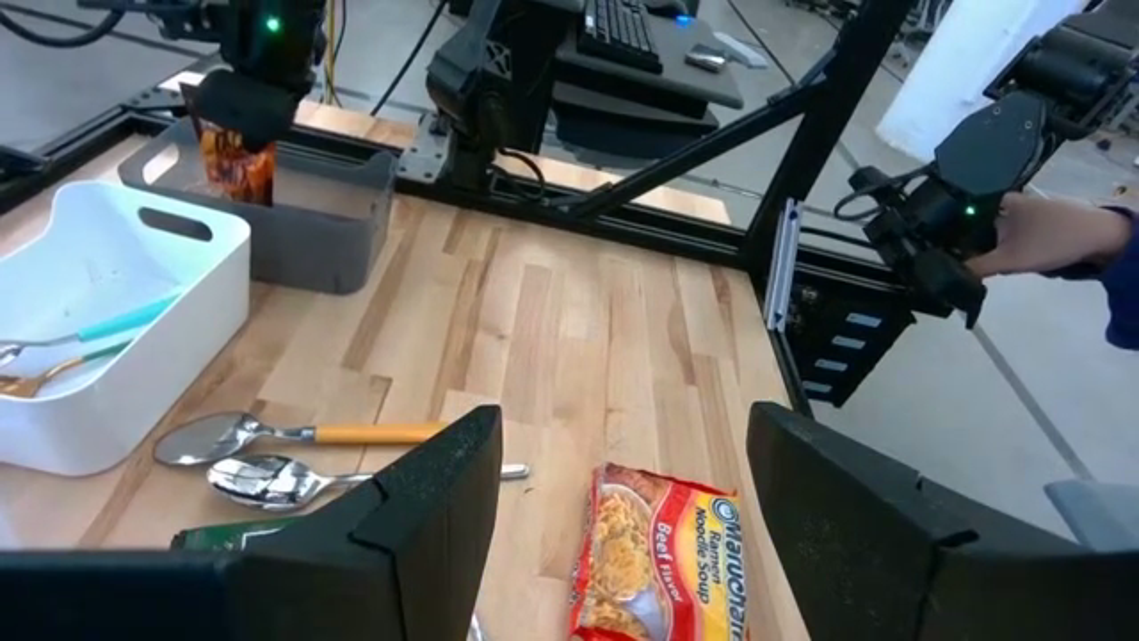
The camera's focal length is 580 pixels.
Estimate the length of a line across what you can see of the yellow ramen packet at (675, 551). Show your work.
Actual size ~ 10.7 cm
Edges: (582, 551), (743, 551)
Size in pixels = 743 - 582 = 161 px
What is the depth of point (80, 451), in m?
0.331
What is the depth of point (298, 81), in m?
0.451
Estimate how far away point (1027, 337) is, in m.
2.558
